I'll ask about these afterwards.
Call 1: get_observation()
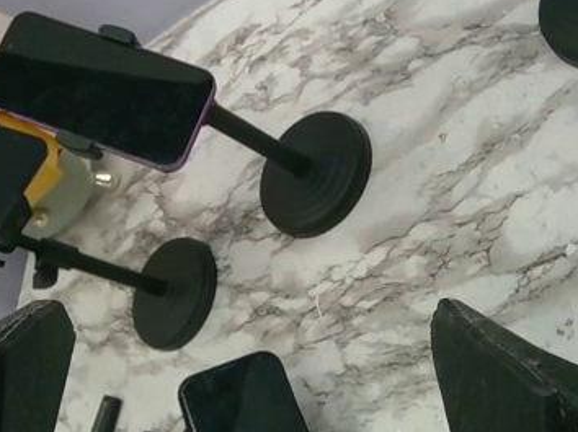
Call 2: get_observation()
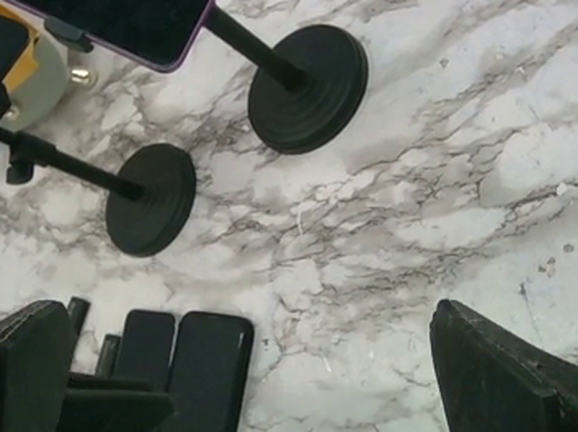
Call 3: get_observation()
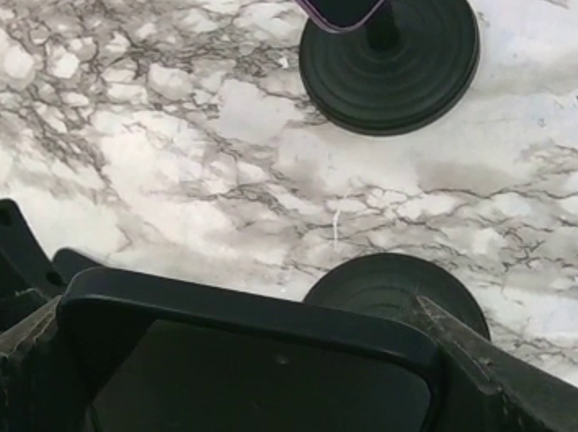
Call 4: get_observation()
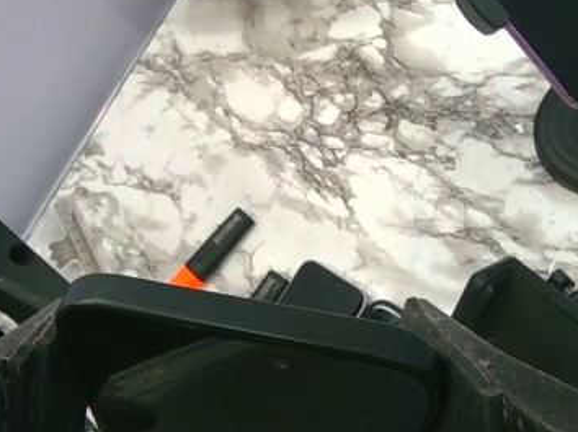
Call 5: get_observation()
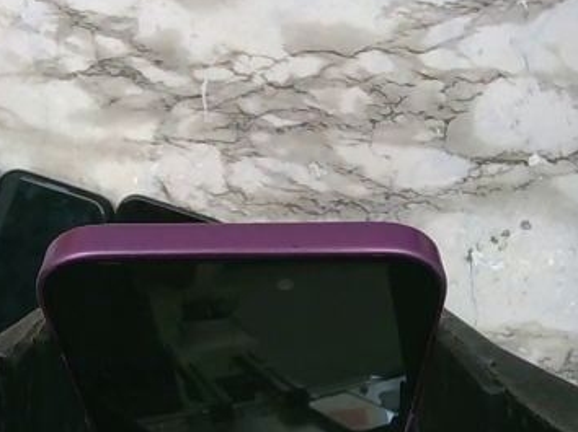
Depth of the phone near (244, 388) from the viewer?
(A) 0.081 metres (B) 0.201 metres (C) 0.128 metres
C
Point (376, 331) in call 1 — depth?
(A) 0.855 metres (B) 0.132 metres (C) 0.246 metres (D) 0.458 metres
D
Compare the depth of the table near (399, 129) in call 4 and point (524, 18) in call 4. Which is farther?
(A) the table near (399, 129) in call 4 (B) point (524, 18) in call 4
A
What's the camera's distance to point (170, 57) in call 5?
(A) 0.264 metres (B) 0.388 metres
B
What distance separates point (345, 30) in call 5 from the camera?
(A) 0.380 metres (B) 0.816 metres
A
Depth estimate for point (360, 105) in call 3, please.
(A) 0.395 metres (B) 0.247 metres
A
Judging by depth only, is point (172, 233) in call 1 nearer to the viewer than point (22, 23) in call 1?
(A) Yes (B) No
B
